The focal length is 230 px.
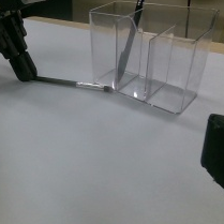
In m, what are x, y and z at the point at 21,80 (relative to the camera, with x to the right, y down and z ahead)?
(-0.138, -0.047, 0.335)

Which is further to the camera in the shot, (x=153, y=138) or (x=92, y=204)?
(x=153, y=138)

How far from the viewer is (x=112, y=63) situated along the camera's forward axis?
0.961ft

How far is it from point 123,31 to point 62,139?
135mm

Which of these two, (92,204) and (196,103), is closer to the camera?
(92,204)

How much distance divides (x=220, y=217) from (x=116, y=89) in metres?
0.18

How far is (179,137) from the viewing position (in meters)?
0.25

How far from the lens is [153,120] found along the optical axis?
0.27m

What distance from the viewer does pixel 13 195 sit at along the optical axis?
0.19 m

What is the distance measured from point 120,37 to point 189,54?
0.247ft

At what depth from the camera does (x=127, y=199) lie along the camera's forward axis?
19.0 centimetres

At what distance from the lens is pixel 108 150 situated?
9.13 inches

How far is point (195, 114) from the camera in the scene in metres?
0.28

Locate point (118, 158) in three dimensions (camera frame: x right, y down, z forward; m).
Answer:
(0.005, 0.043, 0.225)

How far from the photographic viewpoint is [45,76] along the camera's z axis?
1.158 ft

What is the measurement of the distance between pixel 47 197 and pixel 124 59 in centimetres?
17.4

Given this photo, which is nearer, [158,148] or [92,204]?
[92,204]
